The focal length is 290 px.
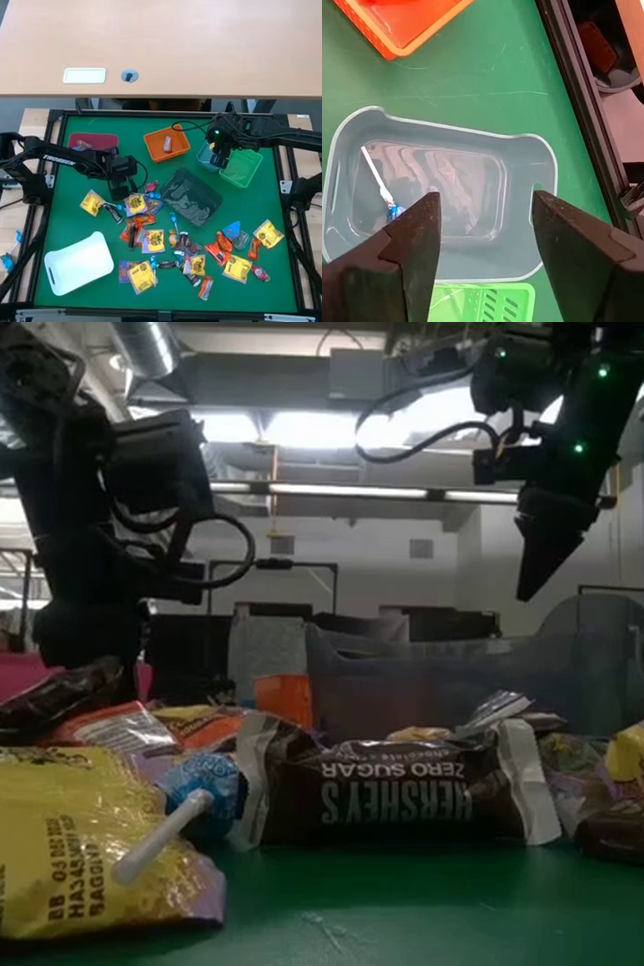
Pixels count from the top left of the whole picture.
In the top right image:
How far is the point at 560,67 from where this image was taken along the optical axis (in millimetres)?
296

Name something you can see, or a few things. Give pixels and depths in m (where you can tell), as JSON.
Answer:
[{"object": "pale blue bin", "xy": [346, 147]}, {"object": "blue lollipop", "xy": [383, 191], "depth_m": 0.217}]

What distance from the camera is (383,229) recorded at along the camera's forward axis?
2.90 inches

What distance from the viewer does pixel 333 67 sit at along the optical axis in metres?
0.21

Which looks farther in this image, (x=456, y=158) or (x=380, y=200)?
(x=456, y=158)

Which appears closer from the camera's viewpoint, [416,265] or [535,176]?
[416,265]

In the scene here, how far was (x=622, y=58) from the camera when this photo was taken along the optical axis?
0.80 meters

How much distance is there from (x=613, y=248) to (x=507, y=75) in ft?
0.75

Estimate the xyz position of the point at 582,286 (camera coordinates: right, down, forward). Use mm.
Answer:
(25, 32, 76)

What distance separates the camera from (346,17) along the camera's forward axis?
0.714 feet

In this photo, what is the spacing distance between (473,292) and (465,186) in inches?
3.42

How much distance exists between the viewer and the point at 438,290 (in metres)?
0.23

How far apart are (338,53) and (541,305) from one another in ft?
0.93

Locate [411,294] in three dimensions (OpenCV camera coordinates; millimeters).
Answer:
(-17, 32, 69)

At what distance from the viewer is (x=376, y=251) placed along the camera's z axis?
0.06 meters

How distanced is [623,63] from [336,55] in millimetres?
812

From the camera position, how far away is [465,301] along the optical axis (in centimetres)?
23.8

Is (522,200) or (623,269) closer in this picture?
(623,269)
